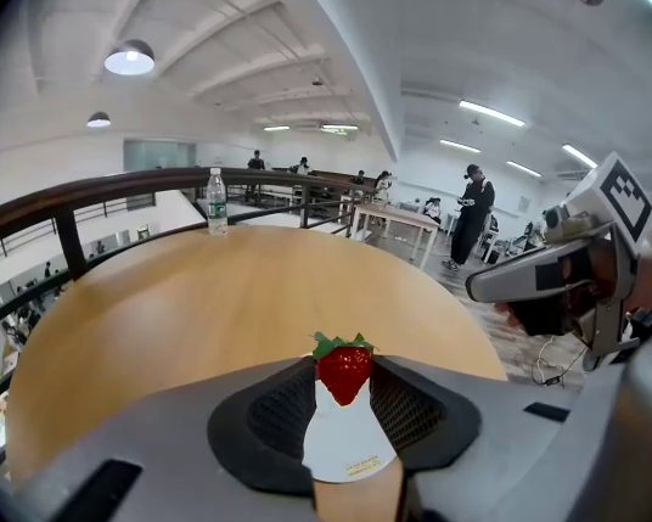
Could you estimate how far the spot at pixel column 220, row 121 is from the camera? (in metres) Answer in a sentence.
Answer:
It's about 4.8 m away.
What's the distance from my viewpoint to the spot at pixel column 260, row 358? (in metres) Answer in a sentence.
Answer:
The depth is 0.2 m.
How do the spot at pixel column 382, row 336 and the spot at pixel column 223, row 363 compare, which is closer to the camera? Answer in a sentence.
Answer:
The spot at pixel column 223, row 363 is nearer the lens.
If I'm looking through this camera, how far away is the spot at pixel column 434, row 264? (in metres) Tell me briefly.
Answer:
2.9 m or so.
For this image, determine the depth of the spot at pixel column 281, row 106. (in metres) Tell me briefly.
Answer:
Roughly 4.8 m from the viewpoint.
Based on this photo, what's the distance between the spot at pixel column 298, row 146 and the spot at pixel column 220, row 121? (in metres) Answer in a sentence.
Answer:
It's about 2.8 m.
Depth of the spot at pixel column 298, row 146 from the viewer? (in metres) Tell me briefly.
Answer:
Maybe 5.6 m.
